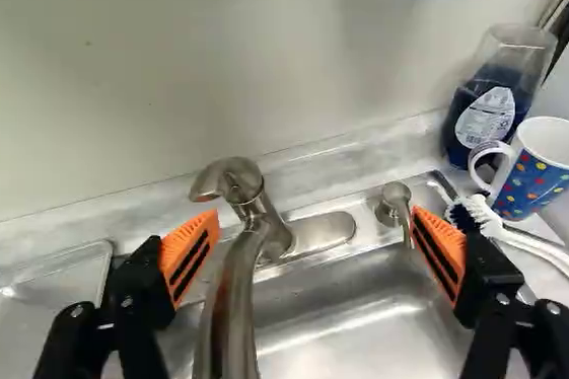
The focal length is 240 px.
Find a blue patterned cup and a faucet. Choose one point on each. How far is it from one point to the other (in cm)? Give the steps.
Blue patterned cup: at (552, 151), depth ≈ 28.2 cm
Faucet: at (225, 352), depth ≈ 13.7 cm
Offset across the image ≈ 35.4 cm
Depth offset = 28.2 - 13.7 = 14.5 cm
Distance = √(offset across the image² + depth offset²) = √(35.4² + 14.5²) = 38.3 cm
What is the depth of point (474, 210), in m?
0.333
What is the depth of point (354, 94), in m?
0.351
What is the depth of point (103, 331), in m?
0.099
